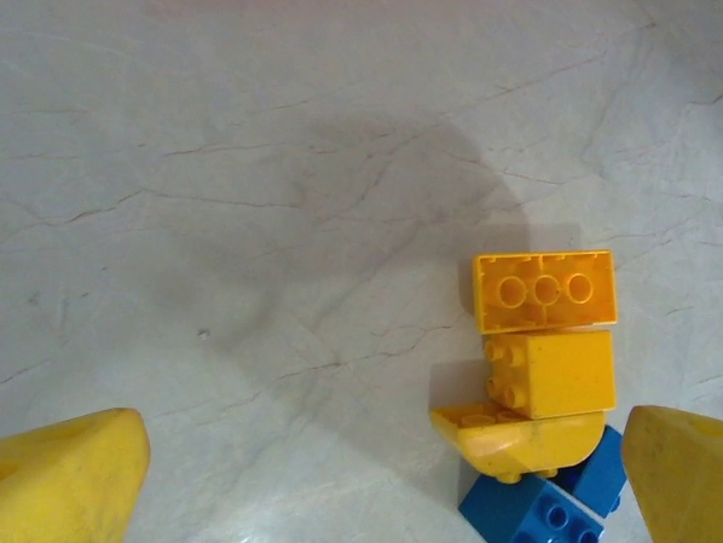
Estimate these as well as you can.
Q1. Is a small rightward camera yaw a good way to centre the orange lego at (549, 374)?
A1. yes

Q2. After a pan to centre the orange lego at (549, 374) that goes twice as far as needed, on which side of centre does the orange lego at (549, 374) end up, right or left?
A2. left

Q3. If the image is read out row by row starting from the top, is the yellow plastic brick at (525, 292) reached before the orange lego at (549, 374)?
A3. yes

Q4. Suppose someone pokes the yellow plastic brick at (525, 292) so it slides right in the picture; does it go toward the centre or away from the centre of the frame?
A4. away from the centre

